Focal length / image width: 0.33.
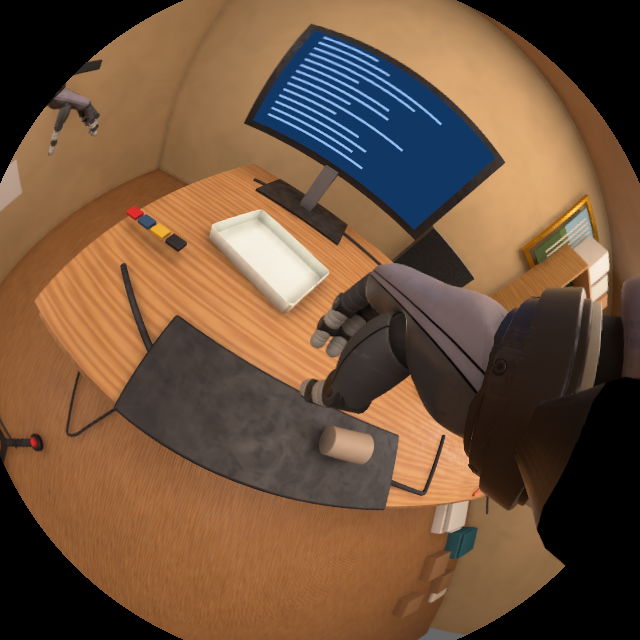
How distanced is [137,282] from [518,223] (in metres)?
2.106

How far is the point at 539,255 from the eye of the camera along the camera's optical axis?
959 mm

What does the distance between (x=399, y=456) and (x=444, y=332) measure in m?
0.597

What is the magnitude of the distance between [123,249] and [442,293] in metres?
0.586

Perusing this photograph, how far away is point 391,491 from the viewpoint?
40.3 centimetres

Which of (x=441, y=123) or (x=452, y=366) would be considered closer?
(x=452, y=366)

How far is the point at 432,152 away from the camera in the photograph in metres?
0.475

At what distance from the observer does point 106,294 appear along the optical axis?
266mm

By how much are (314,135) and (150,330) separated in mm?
778

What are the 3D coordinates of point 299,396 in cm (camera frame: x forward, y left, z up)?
(40.2, 4.1, -15.4)

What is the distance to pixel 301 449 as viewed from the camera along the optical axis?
34.7 cm

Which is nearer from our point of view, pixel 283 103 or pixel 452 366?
pixel 452 366

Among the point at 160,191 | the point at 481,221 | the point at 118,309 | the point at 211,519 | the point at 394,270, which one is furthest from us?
the point at 160,191

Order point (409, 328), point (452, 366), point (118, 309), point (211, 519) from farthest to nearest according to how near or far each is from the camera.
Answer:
point (211, 519), point (118, 309), point (409, 328), point (452, 366)

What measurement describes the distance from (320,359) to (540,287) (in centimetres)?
178.4

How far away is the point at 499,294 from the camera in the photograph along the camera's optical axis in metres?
1.336

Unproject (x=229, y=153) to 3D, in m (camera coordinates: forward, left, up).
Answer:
(1.218, 0.739, 1.359)

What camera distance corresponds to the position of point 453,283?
142.6cm

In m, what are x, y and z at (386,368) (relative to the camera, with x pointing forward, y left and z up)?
(0.075, -0.025, -0.018)

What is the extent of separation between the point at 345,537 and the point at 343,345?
4.988ft

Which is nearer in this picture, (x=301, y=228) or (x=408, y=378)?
(x=408, y=378)

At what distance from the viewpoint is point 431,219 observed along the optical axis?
26.06 inches

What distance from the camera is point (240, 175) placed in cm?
69.3
